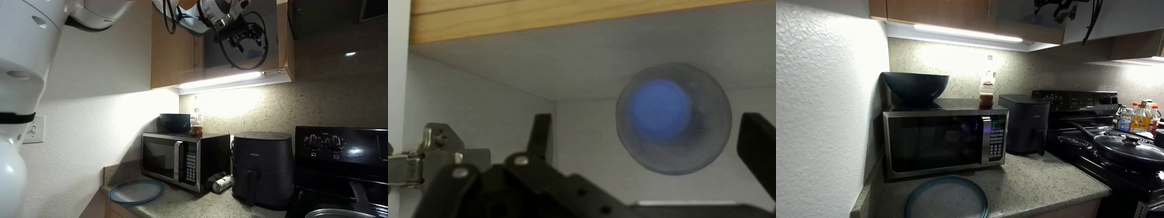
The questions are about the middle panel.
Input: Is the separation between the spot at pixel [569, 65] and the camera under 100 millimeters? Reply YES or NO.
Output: NO.
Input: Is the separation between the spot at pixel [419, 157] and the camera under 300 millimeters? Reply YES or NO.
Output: YES.
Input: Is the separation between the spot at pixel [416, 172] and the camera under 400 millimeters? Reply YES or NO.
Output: YES.
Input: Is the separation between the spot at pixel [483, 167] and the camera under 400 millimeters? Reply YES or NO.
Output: YES.
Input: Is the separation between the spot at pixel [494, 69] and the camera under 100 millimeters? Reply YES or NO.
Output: NO.
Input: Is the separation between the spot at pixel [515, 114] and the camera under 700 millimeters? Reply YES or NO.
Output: YES.
